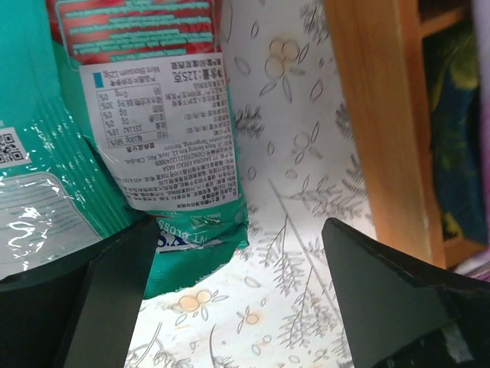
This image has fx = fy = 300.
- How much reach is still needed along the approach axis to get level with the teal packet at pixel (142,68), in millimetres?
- 11 millimetres.
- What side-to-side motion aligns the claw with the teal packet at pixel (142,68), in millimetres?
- Left 31 millimetres.
